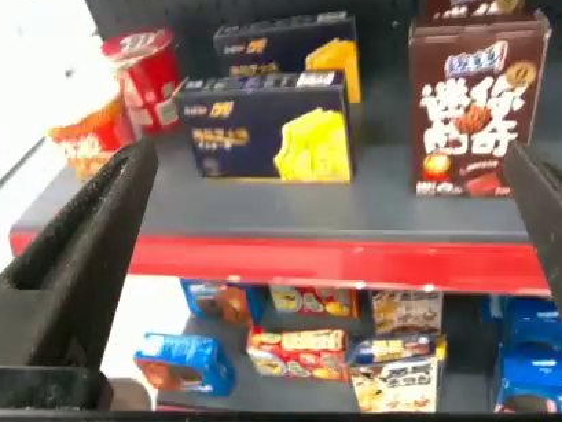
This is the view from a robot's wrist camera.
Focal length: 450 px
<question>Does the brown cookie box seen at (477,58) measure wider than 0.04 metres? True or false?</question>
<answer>true</answer>
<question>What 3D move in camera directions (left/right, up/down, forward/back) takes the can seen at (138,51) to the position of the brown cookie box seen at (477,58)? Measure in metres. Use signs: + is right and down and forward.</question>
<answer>[0.302, 0.061, -0.201]</answer>
